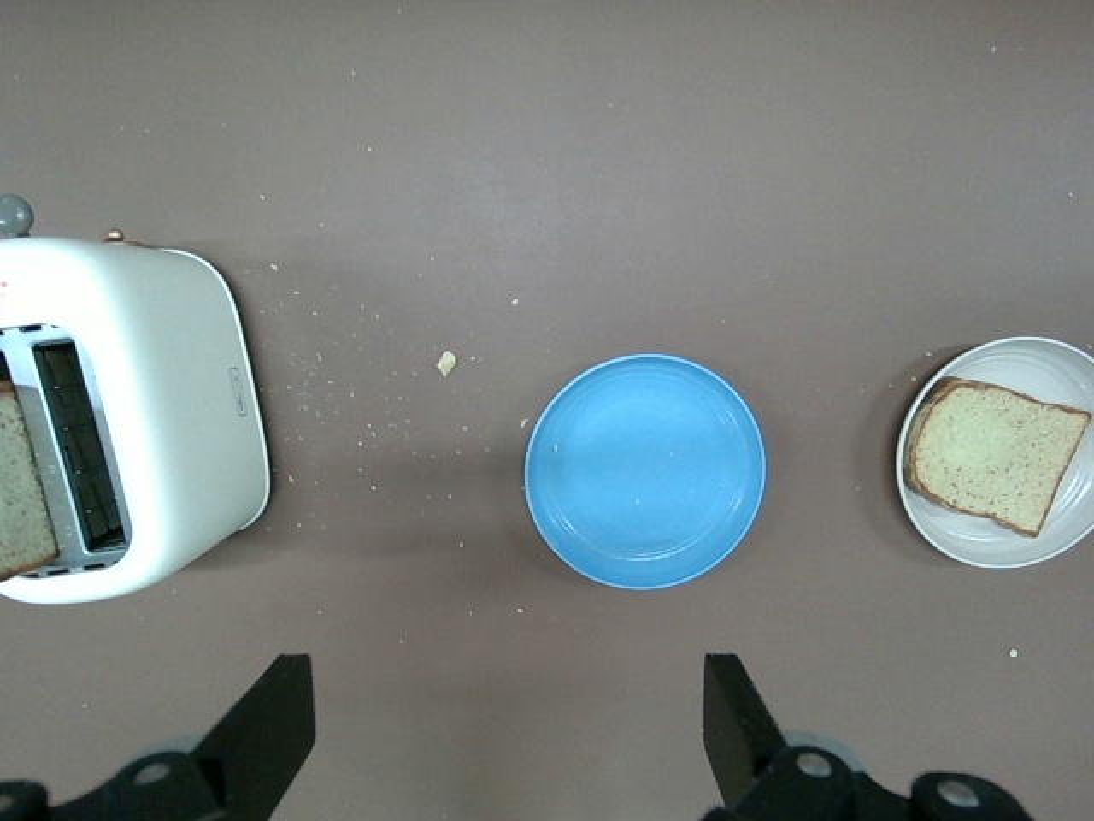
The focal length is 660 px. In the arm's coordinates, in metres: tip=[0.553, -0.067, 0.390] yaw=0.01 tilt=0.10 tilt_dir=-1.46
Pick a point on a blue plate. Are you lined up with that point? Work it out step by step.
Blue plate: at (643, 466)
Where the gripper would land: (535, 404)
Error right in the picture ≈ 0.090 m
Error up in the picture ≈ -0.054 m
Picture right, in the arm's axes = (cos(yaw), sin(yaw)) = (cos(0.01), sin(0.01)) = (1.000, 0.010)
Picture up, in the arm's axes = (-sin(yaw), cos(yaw)) = (-0.010, 1.000)
Move = error right * picture right + error up * picture up = 0.090 * (1.000, 0.010) + (-0.054) * (-0.010, 1.000) = (0.091, -0.053) m
Target = tip + move = (0.553, -0.067) + (0.091, -0.053) = (0.644, -0.120) m
Length of the move = sqrt(0.091^2 + (-0.053)^2) = 0.105 m
Lined up (within 0.02 m)? 0.105 >= 0.02, so no
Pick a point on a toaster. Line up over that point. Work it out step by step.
Toaster: at (123, 346)
Where the gripper would land: (535, 404)
Error right in the picture ≈ -0.237 m
Error up in the picture ≈ 0.066 m
Picture right, in the arm's axes = (cos(yaw), sin(yaw)) = (cos(0.01), sin(0.01)) = (1.000, 0.010)
Picture up, in the arm's axes = (-sin(yaw), cos(yaw)) = (-0.010, 1.000)
Move = error right * picture right + error up * picture up = -0.237 * (1.000, 0.010) + 0.066 * (-0.010, 1.000) = (-0.238, 0.064) m
Target = tip + move = (0.553, -0.067) + (-0.238, 0.064) = (0.315, -0.003) m
Length of the move = sqrt((-0.238)^2 + 0.064^2) = 0.246 m
Lined up before the move (within 0.02 m)? 0.246 >= 0.02, so no
